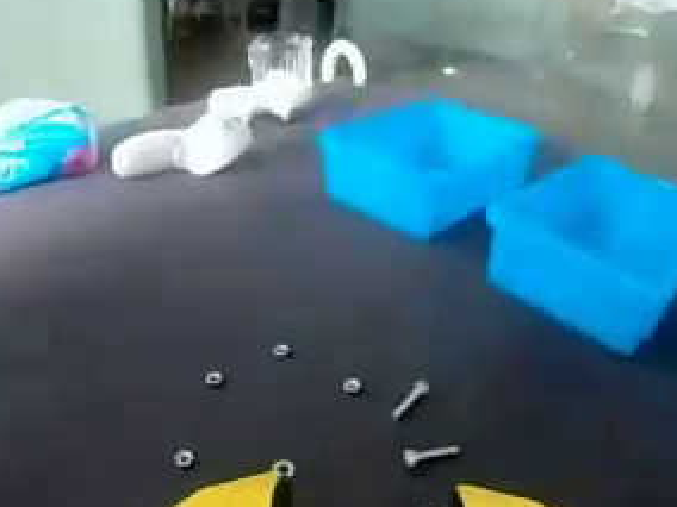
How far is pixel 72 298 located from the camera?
29.6cm

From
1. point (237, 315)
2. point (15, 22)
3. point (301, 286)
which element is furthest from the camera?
point (15, 22)

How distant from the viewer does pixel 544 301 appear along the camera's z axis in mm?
284

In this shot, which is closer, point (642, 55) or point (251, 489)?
point (251, 489)

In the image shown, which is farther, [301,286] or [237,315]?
[301,286]

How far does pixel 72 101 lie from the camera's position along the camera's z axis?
144.9 centimetres

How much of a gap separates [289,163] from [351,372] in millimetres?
273

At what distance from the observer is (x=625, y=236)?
14.17 inches

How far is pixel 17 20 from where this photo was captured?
1211mm

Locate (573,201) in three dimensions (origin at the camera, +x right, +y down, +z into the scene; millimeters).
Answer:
(180, -40, 358)

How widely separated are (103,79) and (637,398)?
5.546 ft

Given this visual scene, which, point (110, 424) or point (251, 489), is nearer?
point (251, 489)

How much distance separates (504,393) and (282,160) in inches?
12.66

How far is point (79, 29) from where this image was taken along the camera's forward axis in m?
1.34

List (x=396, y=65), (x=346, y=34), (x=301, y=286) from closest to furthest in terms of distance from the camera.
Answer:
(x=301, y=286)
(x=396, y=65)
(x=346, y=34)

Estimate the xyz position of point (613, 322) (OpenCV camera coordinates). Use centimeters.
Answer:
(15.2, 3.9, 25.0)

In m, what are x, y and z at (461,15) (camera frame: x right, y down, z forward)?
(0.163, -0.326, 0.620)

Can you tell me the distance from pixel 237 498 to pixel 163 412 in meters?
0.15

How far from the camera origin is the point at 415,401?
0.758 ft

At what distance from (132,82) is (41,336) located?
150.3 centimetres

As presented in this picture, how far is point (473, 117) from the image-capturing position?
0.45 m

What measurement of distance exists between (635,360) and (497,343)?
0.274 ft

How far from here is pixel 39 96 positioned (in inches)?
54.17
